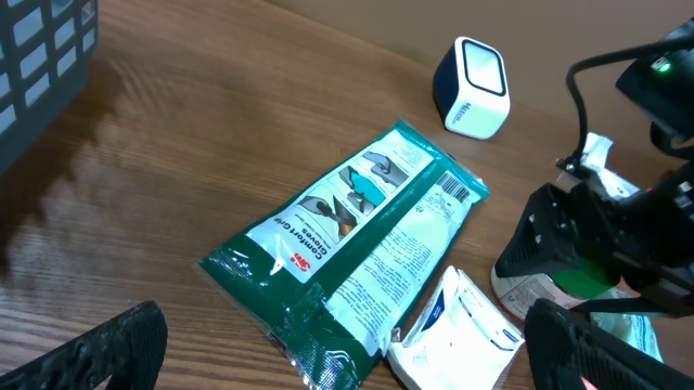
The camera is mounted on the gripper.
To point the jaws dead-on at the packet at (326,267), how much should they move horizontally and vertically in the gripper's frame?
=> 0.015 m left, 0.098 m down
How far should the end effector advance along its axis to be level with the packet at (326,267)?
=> approx. 0.150 m
